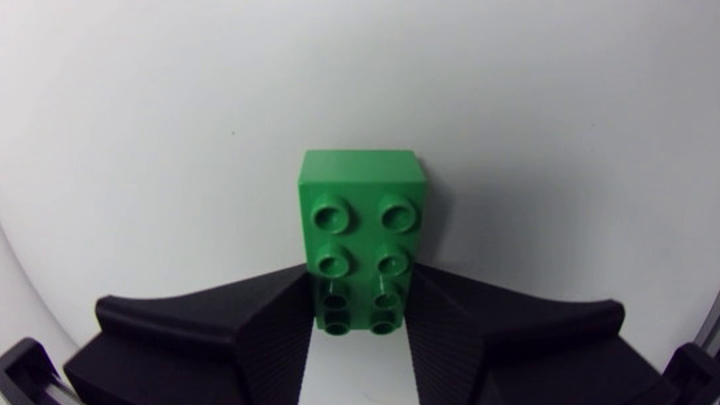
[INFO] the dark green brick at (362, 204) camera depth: 0.077 metres
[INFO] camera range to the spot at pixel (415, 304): 0.087 metres
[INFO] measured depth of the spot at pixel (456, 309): 0.054 metres
